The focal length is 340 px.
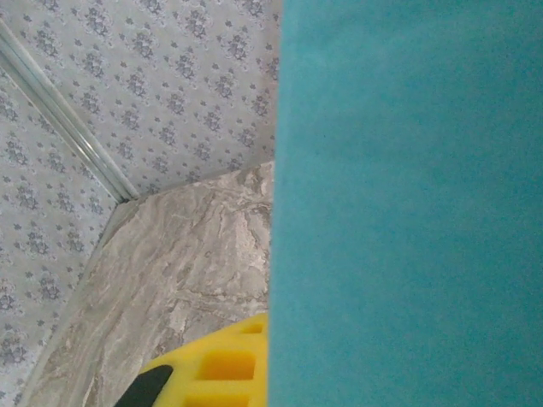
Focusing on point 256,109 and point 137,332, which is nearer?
point 137,332

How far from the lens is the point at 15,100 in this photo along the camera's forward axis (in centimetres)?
66.1

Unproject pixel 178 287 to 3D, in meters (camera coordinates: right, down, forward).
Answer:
(-0.156, 0.141, 0.562)

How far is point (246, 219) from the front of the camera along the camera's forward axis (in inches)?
24.81

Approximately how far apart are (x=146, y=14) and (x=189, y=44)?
0.289ft

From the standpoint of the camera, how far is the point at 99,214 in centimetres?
79.8

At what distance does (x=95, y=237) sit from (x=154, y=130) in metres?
0.279

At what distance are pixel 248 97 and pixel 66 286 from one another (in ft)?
1.750

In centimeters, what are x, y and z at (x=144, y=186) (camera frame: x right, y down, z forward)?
(-33.6, -4.4, 88.8)

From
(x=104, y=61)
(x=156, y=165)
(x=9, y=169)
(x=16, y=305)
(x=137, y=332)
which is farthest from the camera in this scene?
(x=156, y=165)

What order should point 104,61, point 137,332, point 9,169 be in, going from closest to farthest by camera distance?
point 137,332 → point 9,169 → point 104,61

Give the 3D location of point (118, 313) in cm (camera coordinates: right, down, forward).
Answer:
(-25.8, 18.6, 56.6)

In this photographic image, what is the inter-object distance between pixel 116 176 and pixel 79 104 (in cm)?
19.1

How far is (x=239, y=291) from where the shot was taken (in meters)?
0.515

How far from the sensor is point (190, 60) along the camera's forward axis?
677 mm

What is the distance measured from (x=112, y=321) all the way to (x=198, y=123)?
1.465 feet

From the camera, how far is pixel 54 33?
0.643 meters

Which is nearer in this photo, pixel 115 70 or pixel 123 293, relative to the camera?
pixel 123 293

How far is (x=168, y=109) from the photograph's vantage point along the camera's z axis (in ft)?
2.453

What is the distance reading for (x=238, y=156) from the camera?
82.9 centimetres

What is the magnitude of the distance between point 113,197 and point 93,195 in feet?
0.222

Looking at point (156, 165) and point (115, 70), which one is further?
point (156, 165)

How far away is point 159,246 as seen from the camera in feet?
2.161
